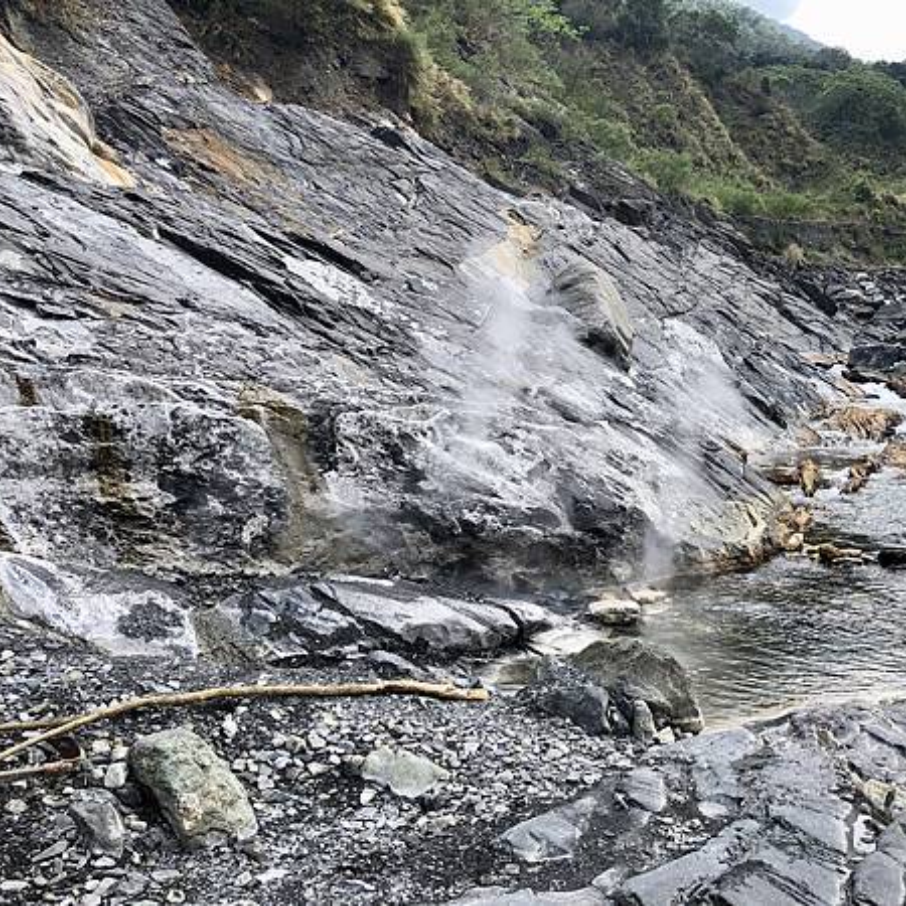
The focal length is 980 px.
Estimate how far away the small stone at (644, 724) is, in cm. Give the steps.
Endpoints: (638, 700), (647, 743)
Actual span ≈ 30.8 cm
Apparent span = √((647 − 638)² + (743 − 700)²) = 44 px
Distance from the camera = focal length × actual span / apparent span = 980 × 30.8 / 44 = 686.0 cm
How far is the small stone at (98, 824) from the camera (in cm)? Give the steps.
Endpoints: (84, 791), (116, 858)
Actual span ≈ 36.9 cm
Apparent span = √((116 − 84)² + (858 − 791)²) = 74 px
Distance from the camera = focal length × actual span / apparent span = 980 × 36.9 / 74 = 488.7 cm
